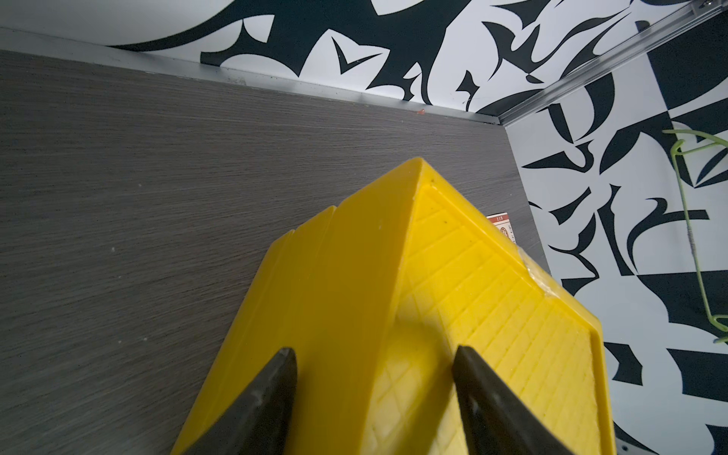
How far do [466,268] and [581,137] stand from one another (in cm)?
80.1

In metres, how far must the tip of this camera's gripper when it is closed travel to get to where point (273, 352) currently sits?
0.047

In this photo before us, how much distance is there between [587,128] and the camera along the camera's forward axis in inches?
26.06

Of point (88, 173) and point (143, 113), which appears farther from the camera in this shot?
point (143, 113)

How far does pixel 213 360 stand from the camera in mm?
228

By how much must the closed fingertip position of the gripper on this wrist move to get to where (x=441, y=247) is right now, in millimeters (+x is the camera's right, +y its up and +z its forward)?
(27, 40, 3)

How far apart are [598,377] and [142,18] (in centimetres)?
45.7

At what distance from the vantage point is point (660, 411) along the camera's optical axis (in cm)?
64.1

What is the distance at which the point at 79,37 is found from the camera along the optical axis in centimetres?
23.2

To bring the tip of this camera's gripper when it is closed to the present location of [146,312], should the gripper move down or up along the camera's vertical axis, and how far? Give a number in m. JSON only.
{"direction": "down", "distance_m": 0.022}

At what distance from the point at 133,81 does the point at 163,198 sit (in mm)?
111

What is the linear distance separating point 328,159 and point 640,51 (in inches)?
29.25

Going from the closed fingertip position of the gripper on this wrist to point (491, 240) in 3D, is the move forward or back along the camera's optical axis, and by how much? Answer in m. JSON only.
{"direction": "forward", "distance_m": 0.024}

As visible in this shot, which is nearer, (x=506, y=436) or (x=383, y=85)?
(x=506, y=436)

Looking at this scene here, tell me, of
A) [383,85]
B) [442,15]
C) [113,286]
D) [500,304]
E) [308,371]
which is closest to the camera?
[308,371]

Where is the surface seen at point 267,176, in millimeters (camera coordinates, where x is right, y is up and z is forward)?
(-122, 47, 299)

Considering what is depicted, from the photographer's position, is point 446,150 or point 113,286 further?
point 446,150

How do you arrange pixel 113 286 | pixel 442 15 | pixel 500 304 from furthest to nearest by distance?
pixel 442 15, pixel 113 286, pixel 500 304

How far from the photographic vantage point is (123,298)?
0.205 metres

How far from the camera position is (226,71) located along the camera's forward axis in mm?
311

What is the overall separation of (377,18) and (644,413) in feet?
3.488

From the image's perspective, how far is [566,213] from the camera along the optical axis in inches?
28.66

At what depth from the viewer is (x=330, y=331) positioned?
87 mm

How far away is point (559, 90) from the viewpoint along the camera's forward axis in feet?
2.213

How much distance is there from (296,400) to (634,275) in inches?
34.98

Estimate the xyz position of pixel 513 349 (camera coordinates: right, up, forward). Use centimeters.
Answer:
(6.3, -5.4, 11.2)

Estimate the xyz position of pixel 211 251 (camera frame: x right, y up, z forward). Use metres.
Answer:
(-0.156, -0.029, 0.248)
